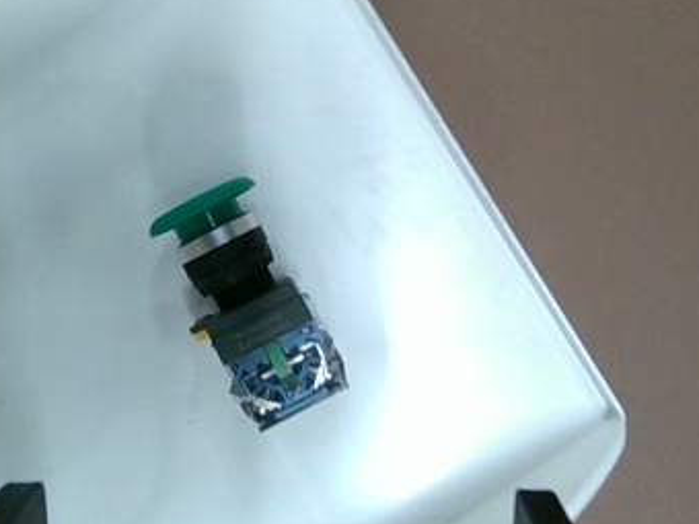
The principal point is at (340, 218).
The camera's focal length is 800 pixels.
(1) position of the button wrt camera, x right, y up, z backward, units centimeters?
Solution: (-3.2, -3.2, -26.7)
